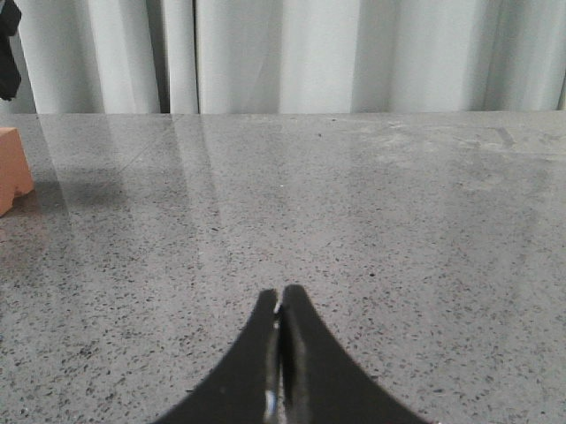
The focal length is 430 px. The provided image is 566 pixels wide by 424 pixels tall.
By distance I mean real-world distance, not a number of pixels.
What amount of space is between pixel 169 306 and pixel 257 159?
25.1 centimetres

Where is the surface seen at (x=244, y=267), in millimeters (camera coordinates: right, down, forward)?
(-24, 43, 288)

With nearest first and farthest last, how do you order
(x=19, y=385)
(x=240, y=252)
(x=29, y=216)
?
1. (x=19, y=385)
2. (x=240, y=252)
3. (x=29, y=216)

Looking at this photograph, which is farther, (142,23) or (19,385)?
(142,23)

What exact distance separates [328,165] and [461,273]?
20.7 cm

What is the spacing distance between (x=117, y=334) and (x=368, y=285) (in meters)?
0.14

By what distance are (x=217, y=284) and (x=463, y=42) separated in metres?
0.52

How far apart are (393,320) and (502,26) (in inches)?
21.79

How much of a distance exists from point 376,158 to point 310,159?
2.77 inches

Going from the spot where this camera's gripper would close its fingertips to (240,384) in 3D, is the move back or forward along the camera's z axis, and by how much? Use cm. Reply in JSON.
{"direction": "back", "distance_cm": 4.6}

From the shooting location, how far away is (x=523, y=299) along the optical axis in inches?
9.92

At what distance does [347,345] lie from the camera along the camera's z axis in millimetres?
222

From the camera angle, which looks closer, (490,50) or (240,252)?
(240,252)

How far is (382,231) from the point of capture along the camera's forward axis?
326 millimetres

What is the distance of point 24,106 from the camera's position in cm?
71.0

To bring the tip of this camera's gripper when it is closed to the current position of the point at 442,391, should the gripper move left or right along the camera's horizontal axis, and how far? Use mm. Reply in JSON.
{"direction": "right", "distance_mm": 69}

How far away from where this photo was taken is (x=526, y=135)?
0.53 meters

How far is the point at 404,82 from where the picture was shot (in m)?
0.65

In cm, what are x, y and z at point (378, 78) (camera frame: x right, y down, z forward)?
(14.6, -18.3, 64.6)

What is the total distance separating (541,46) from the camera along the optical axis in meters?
0.60

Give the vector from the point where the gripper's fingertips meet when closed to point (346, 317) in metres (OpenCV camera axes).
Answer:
(0.033, 0.032, 0.124)

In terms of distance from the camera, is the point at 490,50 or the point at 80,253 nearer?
the point at 80,253

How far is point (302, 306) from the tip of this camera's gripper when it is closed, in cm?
1.9

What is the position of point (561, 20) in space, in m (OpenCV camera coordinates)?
(0.373, -0.241, 0.581)

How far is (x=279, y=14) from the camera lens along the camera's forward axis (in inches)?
23.80

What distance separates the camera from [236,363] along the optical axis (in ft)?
0.25

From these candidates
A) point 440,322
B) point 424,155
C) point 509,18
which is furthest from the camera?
point 509,18
